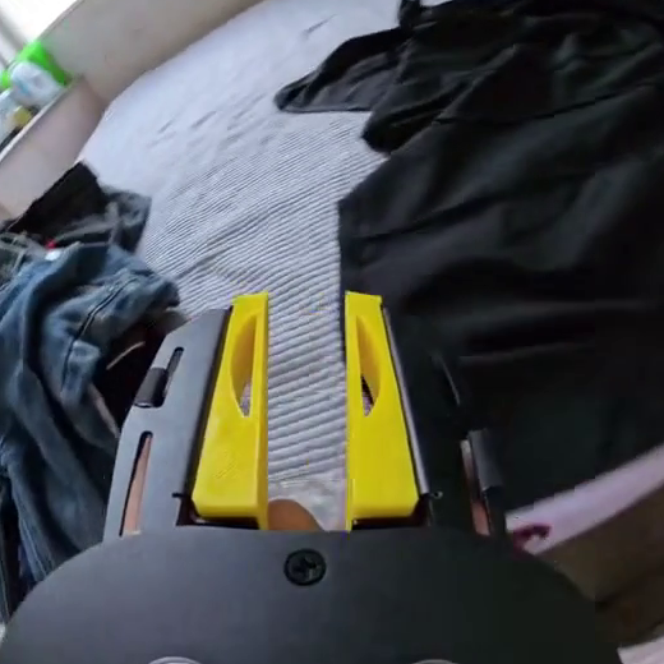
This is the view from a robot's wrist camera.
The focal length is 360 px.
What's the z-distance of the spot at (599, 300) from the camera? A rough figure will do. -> It's about 21 centimetres away.
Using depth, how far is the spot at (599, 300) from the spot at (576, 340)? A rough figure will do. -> Roughly 3 centimetres.
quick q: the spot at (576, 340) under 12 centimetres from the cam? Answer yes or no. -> No
